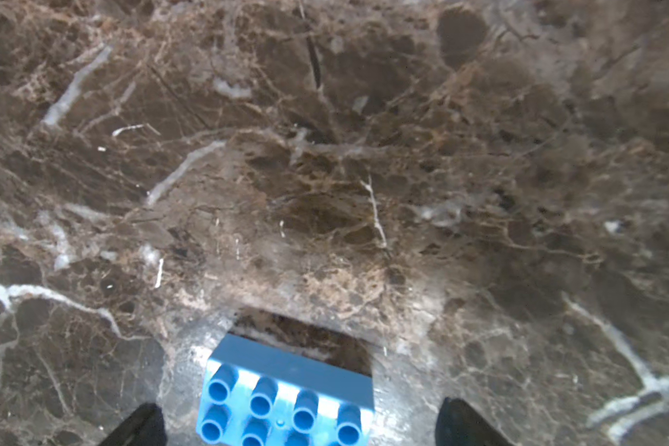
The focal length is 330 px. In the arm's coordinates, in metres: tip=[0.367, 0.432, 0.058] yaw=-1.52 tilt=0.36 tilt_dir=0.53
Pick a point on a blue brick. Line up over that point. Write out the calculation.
Blue brick: pixel (285, 407)
Where the gripper would land: (321, 347)
Gap right in the image: about -0.011 m
Gap up in the image: about -0.013 m
Image right, in the arm's axes = (cos(yaw), sin(yaw)) = (cos(-1.52), sin(-1.52)) = (0.051, -0.999)
Image up, in the arm's axes = (-sin(yaw), cos(yaw)) = (0.999, 0.051)
Move = gap right * image right + gap up * image up = -0.011 * (0.051, -0.999) + (-0.013) * (0.999, 0.051) = (-0.014, 0.010) m
Goal = tip + move = (0.367, 0.432) + (-0.014, 0.010) = (0.353, 0.442) m
Length of the move = sqrt((-0.014)^2 + 0.010^2) = 0.017 m
Already lined up (within 0.02 m)? 0.017 < 0.02, so yes
